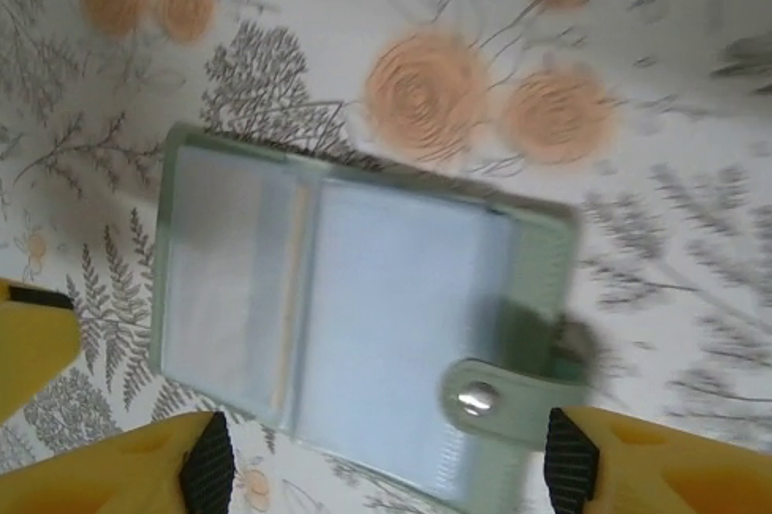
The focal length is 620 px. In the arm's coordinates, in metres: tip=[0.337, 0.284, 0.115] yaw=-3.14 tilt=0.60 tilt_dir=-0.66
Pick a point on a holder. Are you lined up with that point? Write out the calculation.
Holder: pixel (348, 282)
Spot straight below the gripper: (543, 300)
Offset right in the picture ~ -0.067 m
Offset up in the picture ~ -0.001 m
Picture right, in the arm's axes = (cos(yaw), sin(yaw)) = (cos(-3.14), sin(-3.14)) = (-1.000, -0.002)
Picture up, in the arm's axes = (-sin(yaw), cos(yaw)) = (0.002, -1.000)
Move = offset right * picture right + offset up * picture up = -0.067 * (-1.000, -0.002) + (-0.001) * (0.002, -1.000) = (0.067, 0.001) m
Goal = tip + move = (0.337, 0.284) + (0.067, 0.001) = (0.404, 0.285) m
Distance to move = sqrt(0.067**2 + 0.001**2) = 0.067 m
Lined up (within 0.02 m)? 0.067 >= 0.02, so no
